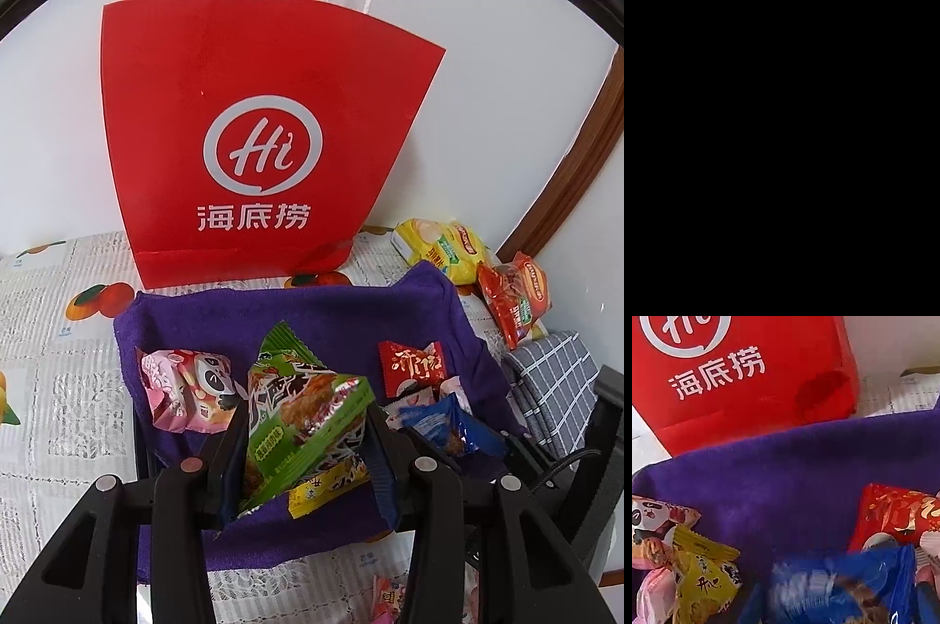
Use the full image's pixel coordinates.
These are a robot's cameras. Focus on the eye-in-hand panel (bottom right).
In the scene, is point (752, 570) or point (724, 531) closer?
point (752, 570)

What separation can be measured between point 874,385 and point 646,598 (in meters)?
0.308

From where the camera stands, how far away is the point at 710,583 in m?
0.143

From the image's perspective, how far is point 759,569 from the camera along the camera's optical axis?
7.49 inches

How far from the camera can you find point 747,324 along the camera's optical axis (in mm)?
221

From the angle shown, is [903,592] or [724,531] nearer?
[903,592]

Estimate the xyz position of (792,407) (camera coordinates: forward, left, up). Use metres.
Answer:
(0.277, -0.005, 0.058)

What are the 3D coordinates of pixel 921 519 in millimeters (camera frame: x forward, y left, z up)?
(147, -71, -26)

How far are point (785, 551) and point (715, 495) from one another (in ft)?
0.314

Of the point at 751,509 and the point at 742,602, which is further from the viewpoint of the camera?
the point at 751,509

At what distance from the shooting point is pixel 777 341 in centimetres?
23.0

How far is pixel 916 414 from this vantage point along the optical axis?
0.206 m

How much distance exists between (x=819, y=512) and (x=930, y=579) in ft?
0.333

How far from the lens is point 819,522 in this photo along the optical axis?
0.201m

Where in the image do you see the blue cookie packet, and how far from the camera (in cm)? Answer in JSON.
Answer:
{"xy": [836, 612], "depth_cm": 10.6}

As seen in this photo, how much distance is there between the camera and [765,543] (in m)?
0.205

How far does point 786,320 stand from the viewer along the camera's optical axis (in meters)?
0.217

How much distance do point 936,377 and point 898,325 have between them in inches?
3.03
